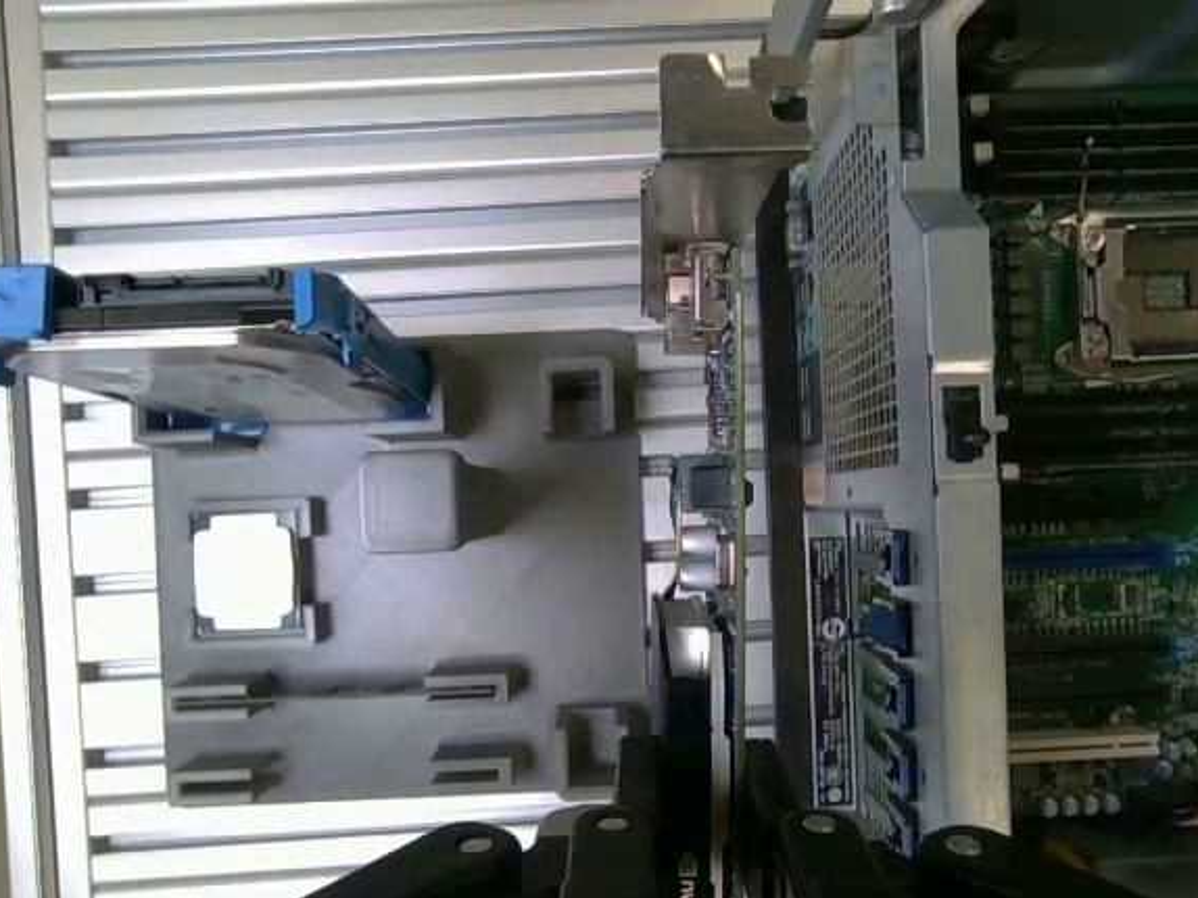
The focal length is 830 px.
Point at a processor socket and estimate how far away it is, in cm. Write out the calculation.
Location: (1169, 272)
Edge pixels: (1161, 208), (1167, 375)
Size in the image = √((1167 - 1161)² + (375 - 208)²) = 167 px
Physical size ≈ 7.4 cm
Distance from the camera = focal length × physical size / size in the image = 830 × 7.4 / 167 = 36.8 cm
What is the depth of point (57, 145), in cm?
37.3
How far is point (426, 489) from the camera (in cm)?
23.4
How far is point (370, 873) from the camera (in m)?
0.10
